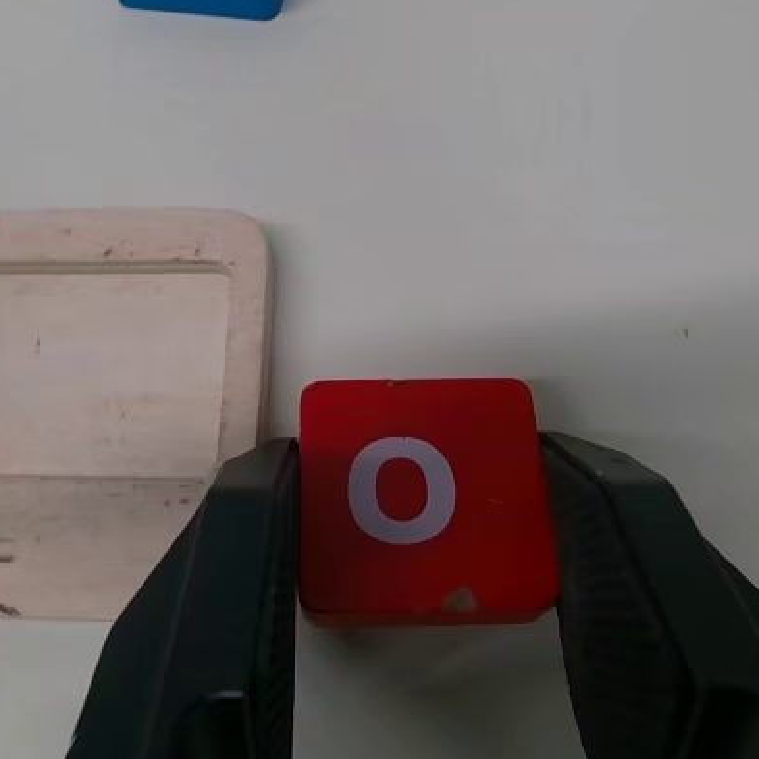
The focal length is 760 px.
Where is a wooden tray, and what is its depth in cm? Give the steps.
Pixel: (64, 372)
Edge pixels: (0, 214), (0, 615)
Size in the image = 615 - 214 = 401 px
Real size ≈ 5.9 cm
Depth = focal length · real size / size in the image = 760 · 5.9 / 401 = 11.2 cm
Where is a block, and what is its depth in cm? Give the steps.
Pixel: (428, 530)
Edge pixels: (426, 379), (430, 622)
Size in the image = √((430 - 426)² + (622 - 379)²) = 243 px
Real size ≈ 2.9 cm
Depth = focal length · real size / size in the image = 760 · 2.9 / 243 = 9.1 cm
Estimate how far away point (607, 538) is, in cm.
7.3
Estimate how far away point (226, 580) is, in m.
0.067
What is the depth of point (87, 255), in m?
0.113
